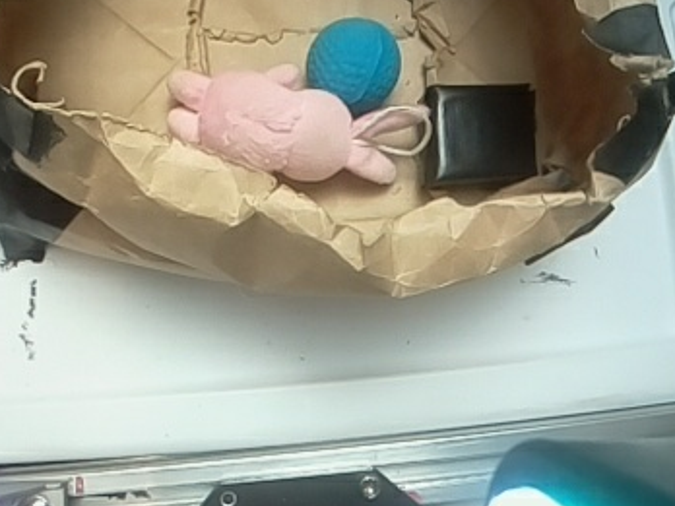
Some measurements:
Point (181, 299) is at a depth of 0.281 metres.
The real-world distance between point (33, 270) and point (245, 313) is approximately 0.098 metres.
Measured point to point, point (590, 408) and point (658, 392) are 0.035 metres apart.
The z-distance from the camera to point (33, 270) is 0.271 metres.
